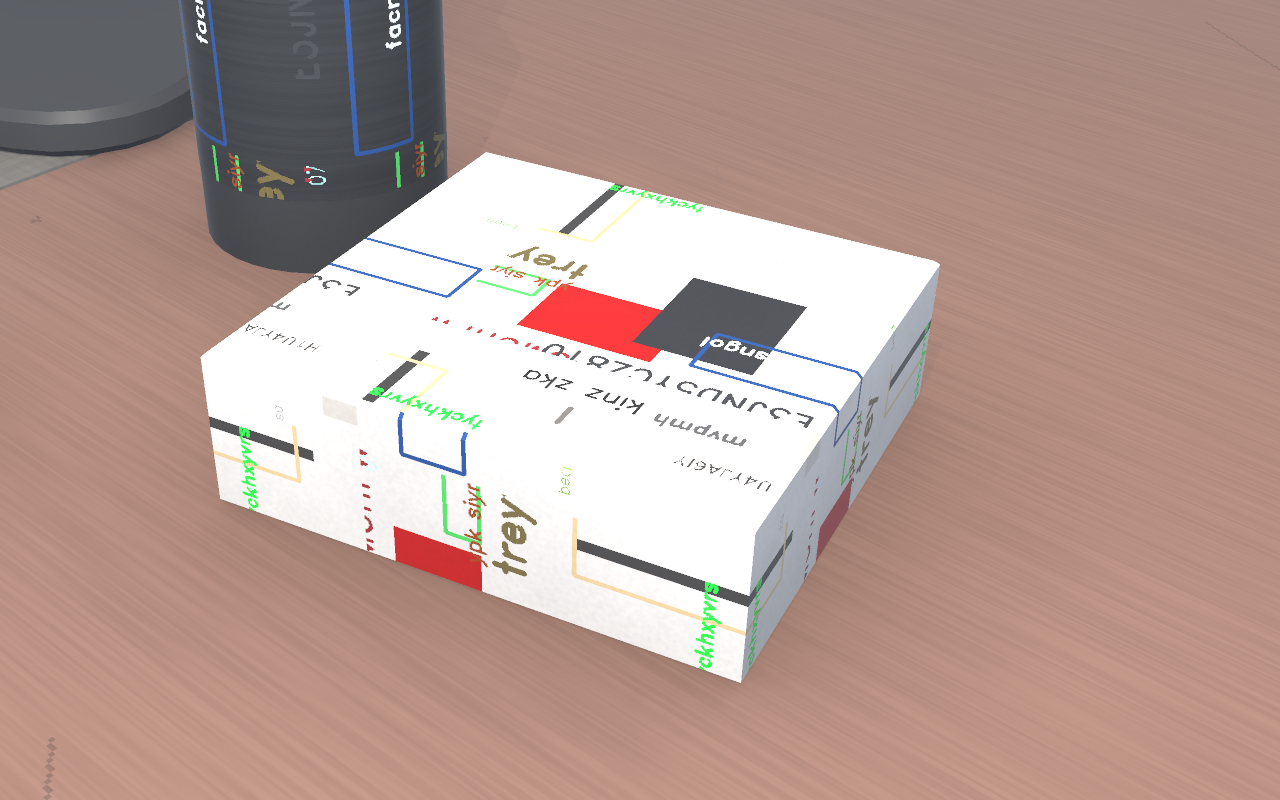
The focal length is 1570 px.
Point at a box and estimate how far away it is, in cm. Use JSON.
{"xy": [581, 401], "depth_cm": 21.2}
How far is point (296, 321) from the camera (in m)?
0.227
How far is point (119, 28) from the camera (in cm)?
36.5
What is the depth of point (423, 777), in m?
0.190
